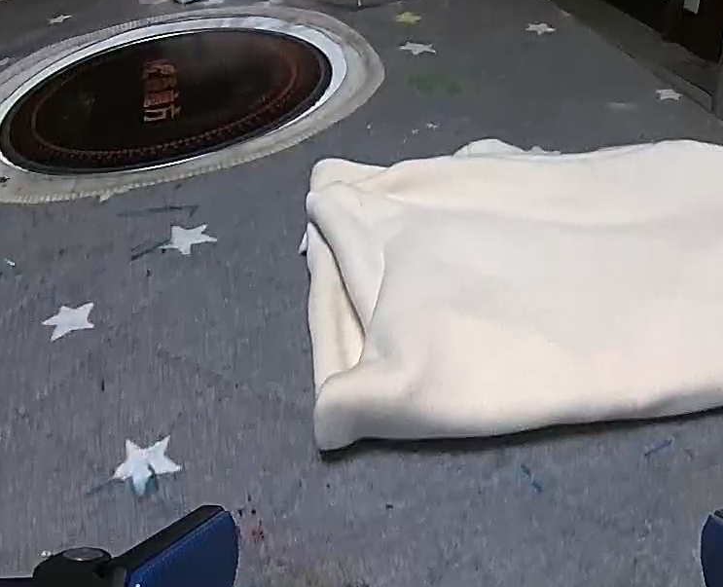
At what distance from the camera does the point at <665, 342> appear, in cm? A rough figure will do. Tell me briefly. The point at <665, 342> sits 23 centimetres from the camera.
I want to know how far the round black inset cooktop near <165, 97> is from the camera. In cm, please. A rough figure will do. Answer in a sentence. The camera sees the round black inset cooktop near <165, 97> at a depth of 47 centimetres.
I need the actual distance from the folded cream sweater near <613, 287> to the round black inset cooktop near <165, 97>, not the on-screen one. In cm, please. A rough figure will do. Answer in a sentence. The distance from the folded cream sweater near <613, 287> to the round black inset cooktop near <165, 97> is 34 centimetres.
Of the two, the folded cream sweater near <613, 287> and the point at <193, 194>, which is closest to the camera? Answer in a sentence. Looking at the folded cream sweater near <613, 287> and the point at <193, 194>, what sits nearer the lens is the folded cream sweater near <613, 287>.
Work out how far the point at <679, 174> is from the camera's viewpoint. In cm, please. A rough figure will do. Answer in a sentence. Measured from the camera, the point at <679, 174> is 31 centimetres away.
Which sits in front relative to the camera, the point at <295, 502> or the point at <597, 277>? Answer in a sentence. Between the point at <295, 502> and the point at <597, 277>, the one closer to the camera is the point at <295, 502>.
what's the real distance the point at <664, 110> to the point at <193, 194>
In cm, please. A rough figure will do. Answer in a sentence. A straight line from the point at <664, 110> to the point at <193, 194> would be 29 centimetres long.
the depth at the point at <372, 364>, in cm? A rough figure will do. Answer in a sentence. From the viewpoint of this photo, the point at <372, 364> is 22 centimetres away.
